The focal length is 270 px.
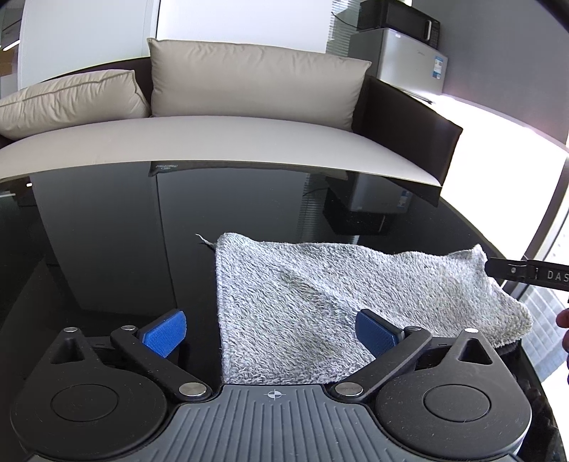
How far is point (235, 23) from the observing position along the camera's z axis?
38.85 inches

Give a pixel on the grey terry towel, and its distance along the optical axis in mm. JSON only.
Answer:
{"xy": [313, 302], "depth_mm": 188}

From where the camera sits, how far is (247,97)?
0.957 meters

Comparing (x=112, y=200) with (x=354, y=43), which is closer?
(x=112, y=200)

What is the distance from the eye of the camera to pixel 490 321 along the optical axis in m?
0.178

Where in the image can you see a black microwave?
(398, 17)

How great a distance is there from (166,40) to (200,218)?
1071 millimetres

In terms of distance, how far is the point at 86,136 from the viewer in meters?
0.675

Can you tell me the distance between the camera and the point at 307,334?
16.7cm

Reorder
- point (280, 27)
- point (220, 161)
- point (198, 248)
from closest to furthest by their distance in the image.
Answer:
point (198, 248), point (220, 161), point (280, 27)

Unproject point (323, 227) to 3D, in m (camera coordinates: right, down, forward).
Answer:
(0.058, -0.024, 0.291)

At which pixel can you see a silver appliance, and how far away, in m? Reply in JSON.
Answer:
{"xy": [414, 59], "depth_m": 1.027}

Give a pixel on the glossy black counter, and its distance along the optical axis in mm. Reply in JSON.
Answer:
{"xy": [106, 248], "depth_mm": 225}

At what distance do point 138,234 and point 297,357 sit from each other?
197 mm

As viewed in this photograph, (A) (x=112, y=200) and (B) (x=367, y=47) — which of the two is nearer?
(A) (x=112, y=200)

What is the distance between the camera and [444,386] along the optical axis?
0.174 ft

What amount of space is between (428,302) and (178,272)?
0.701 ft

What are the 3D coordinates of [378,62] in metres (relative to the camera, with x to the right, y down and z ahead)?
(0.571, -0.997, 1.075)

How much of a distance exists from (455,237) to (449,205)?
0.135m

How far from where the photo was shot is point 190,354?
155mm

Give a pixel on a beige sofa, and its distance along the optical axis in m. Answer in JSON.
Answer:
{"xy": [221, 141], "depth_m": 0.645}

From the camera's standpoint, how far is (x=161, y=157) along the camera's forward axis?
0.525 metres
